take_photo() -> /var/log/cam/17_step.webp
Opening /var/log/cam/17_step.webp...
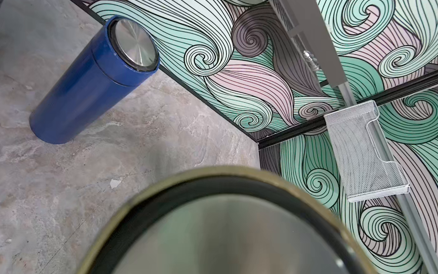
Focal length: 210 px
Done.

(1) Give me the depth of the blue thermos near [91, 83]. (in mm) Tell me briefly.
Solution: Looks like 235 millimeters.
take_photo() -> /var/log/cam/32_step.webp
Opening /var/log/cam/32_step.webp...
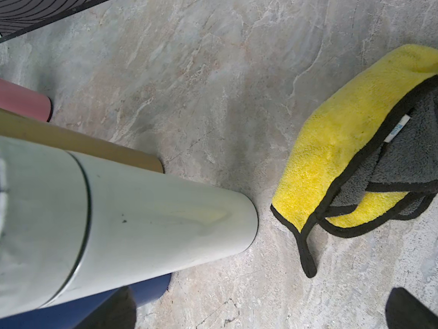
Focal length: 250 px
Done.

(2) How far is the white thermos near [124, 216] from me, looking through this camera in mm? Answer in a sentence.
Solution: That's 128 millimeters.
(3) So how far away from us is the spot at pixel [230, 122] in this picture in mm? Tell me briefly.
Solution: Depth: 321 millimeters.
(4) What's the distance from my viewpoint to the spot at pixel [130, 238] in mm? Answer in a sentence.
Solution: The depth is 131 millimeters.
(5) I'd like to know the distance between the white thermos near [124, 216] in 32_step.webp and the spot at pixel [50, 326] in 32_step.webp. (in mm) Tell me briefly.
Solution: roughly 149 millimeters
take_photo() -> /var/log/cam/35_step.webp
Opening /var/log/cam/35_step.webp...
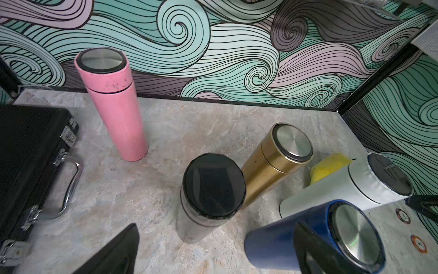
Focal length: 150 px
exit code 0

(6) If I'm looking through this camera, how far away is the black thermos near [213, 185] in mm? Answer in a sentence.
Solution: The depth is 145 millimeters.
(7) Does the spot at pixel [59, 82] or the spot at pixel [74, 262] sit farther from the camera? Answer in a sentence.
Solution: That would be the spot at pixel [59, 82].
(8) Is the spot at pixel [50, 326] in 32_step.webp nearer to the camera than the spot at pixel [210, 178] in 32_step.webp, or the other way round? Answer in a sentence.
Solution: It looks like the spot at pixel [50, 326] in 32_step.webp is nearer.
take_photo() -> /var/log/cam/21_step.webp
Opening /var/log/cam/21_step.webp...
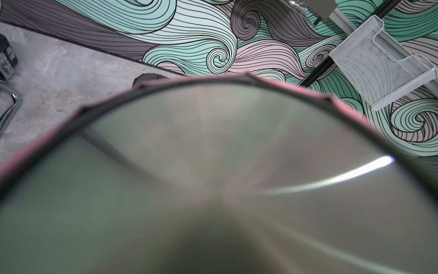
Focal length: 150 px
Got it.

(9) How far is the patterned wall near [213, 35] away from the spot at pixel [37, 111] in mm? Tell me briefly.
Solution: Straight line: 520 millimeters.
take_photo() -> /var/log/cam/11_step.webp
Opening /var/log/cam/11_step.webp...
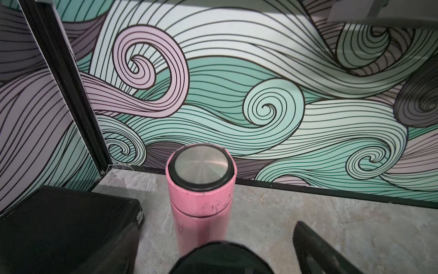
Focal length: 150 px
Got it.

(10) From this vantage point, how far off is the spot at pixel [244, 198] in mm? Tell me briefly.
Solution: About 379 millimeters from the camera.
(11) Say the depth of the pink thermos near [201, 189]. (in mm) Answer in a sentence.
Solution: Its depth is about 119 millimeters.
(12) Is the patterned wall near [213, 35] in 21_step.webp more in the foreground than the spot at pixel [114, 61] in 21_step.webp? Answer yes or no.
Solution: no
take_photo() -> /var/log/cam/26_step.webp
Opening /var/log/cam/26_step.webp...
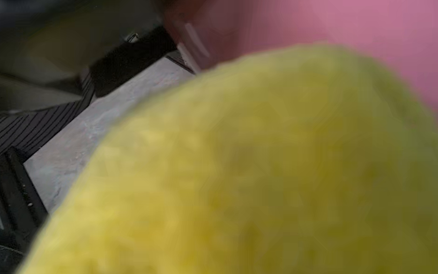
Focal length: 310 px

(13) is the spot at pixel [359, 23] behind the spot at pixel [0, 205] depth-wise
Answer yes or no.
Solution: no
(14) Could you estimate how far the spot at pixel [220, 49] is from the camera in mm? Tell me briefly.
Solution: About 69 millimeters from the camera.
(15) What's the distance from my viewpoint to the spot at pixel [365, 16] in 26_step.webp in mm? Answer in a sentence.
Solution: I'd estimate 64 millimeters.
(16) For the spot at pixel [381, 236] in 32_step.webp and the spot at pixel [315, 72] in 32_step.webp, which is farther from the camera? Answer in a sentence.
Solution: The spot at pixel [315, 72] in 32_step.webp, it's more distant.
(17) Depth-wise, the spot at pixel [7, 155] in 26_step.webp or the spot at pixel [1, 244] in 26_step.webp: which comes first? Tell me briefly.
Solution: Going with the spot at pixel [1, 244] in 26_step.webp.
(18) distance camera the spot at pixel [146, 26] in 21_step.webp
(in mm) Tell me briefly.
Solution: Around 483 millimeters.
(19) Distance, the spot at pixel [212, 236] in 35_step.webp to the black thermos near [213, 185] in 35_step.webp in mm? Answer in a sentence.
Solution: The distance is about 229 millimeters.
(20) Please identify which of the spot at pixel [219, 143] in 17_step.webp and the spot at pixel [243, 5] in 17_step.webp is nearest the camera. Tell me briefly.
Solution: The spot at pixel [243, 5] in 17_step.webp, I think.
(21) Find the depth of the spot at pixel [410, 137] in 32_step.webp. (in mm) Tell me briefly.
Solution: Estimated at 165 millimeters.
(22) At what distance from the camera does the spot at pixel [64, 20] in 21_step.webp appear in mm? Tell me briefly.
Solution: Close to 431 millimeters.
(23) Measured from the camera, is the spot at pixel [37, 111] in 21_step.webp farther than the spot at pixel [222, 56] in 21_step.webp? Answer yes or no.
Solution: no
